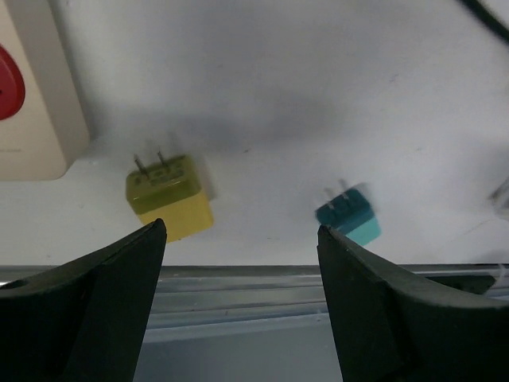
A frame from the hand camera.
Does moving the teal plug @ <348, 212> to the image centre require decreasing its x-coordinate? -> Yes.
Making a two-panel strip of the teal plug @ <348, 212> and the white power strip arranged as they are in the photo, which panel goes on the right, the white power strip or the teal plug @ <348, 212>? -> The teal plug.
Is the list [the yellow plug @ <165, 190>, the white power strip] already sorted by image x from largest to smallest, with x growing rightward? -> Yes.
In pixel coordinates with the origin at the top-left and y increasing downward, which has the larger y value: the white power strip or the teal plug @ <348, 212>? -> The teal plug.
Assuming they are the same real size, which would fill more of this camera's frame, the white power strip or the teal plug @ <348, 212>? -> The white power strip.
